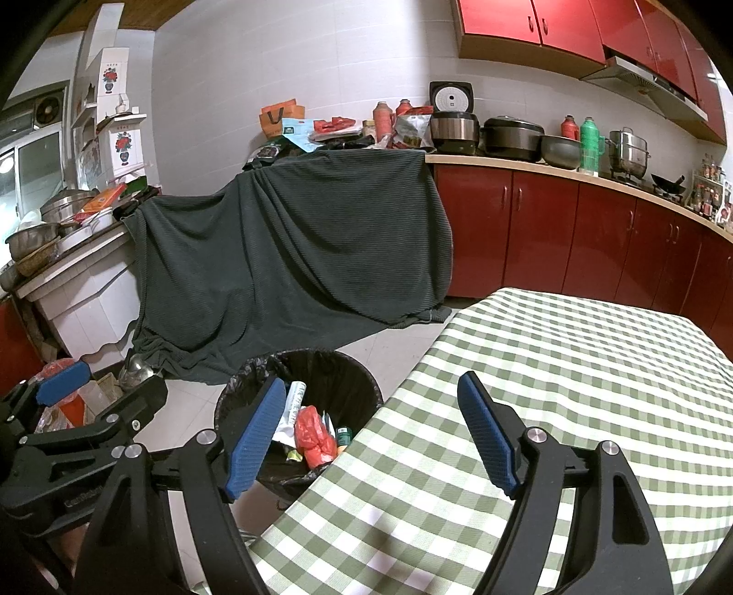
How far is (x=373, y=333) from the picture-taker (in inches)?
51.49

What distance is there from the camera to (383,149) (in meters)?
1.12

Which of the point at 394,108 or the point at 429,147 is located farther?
the point at 394,108

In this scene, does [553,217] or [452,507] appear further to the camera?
[553,217]

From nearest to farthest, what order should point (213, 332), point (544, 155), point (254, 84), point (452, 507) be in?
1. point (452, 507)
2. point (544, 155)
3. point (213, 332)
4. point (254, 84)

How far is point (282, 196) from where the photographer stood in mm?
1293

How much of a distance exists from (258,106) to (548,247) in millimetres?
2068

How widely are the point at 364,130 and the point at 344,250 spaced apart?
66.2 centimetres

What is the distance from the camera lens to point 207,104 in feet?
5.09

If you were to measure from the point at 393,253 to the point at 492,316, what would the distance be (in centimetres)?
97.8

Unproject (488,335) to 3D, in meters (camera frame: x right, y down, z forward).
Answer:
(0.143, 0.035, 0.320)

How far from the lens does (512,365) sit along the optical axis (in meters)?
0.27

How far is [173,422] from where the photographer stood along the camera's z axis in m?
0.86

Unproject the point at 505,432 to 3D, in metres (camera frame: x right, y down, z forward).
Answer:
(0.039, 0.037, 0.069)

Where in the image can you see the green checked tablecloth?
(573, 366)

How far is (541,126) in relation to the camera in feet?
3.94

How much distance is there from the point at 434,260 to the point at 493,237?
0.981ft

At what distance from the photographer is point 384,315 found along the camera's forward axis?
1.36 m
